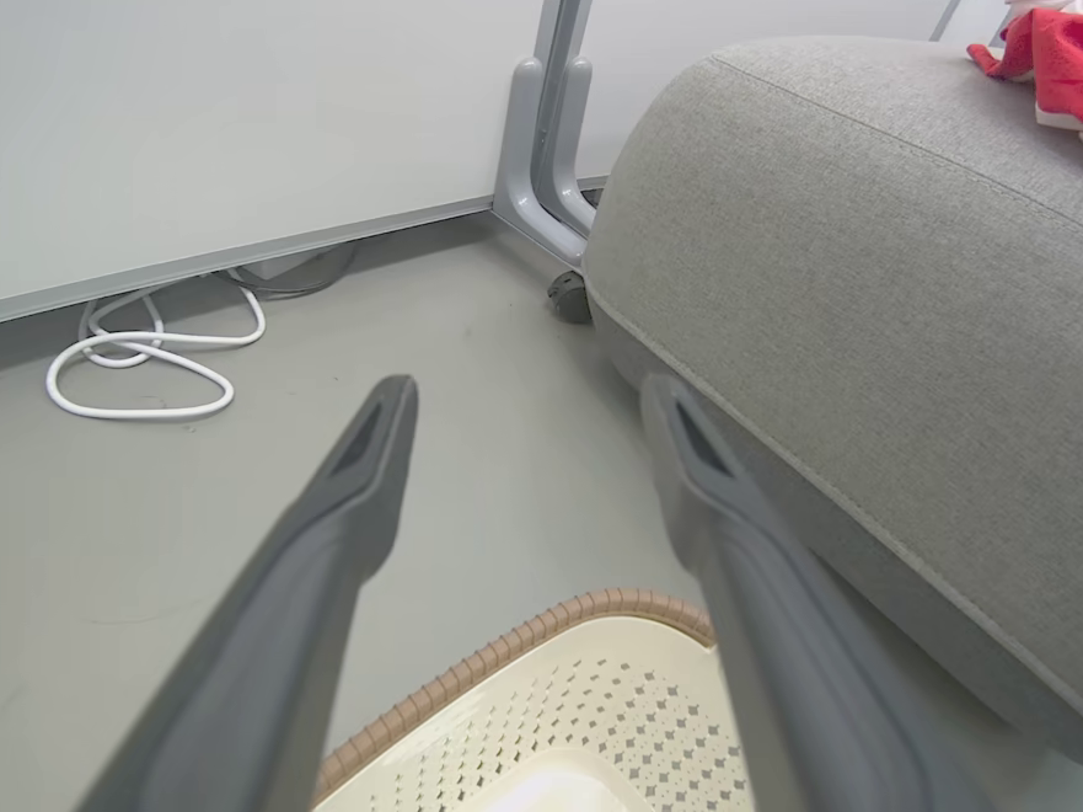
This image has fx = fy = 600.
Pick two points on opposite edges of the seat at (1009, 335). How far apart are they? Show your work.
Real span ≈ 34.4 cm
Endpoints: (926, 651), (1064, 131)
Span in the image = √((1064 − 926)² + (651 − 131)²) = 538 px
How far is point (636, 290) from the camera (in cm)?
50.4
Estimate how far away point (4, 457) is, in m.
0.44
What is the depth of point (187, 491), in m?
0.45
